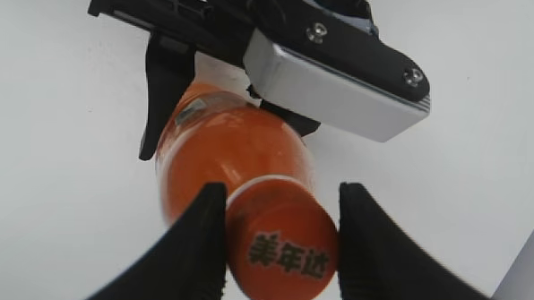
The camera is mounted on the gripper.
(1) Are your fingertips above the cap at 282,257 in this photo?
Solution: Yes.
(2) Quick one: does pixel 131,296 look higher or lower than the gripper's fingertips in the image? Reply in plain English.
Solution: Pixel 131,296 is lower in the image.
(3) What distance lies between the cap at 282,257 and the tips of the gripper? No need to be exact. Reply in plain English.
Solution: Roughly 0.01 metres.
